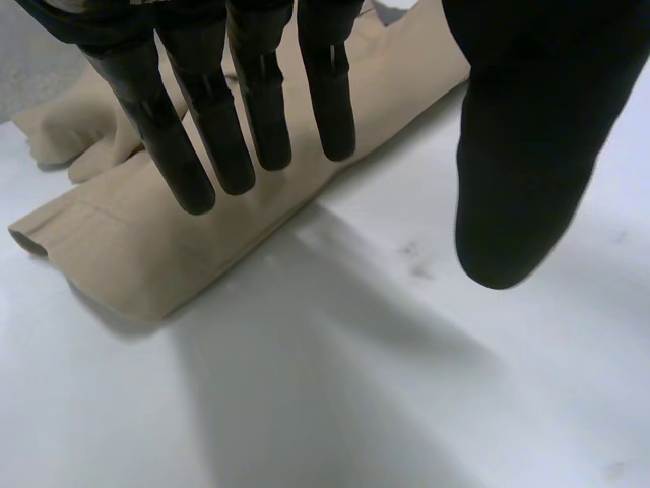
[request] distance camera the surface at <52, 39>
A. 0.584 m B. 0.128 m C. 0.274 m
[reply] A. 0.584 m
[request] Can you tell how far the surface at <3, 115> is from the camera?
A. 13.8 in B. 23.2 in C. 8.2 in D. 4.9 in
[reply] B. 23.2 in
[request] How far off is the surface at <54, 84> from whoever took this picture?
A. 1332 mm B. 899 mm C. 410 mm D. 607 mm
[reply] D. 607 mm
